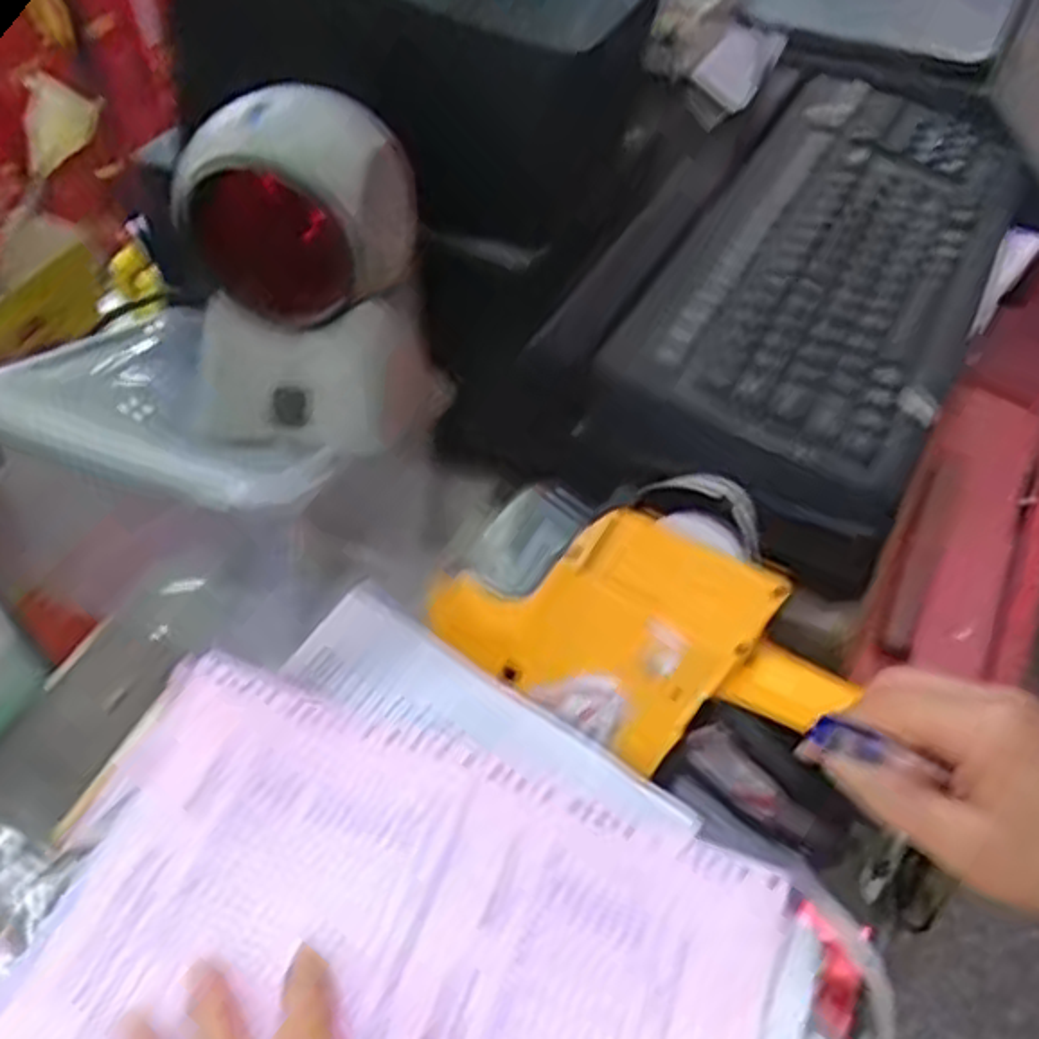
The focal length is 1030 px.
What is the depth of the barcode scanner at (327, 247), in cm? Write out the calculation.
Opposite edges: (313, 85), (316, 447)
True size ≈ 15.9 cm
Size in pixels = √((316 − 313)² + (447 − 85)²) = 362 px
Distance from the camera = focal length × true size / size in pixels = 1030 × 15.9 / 362 = 45.2 cm
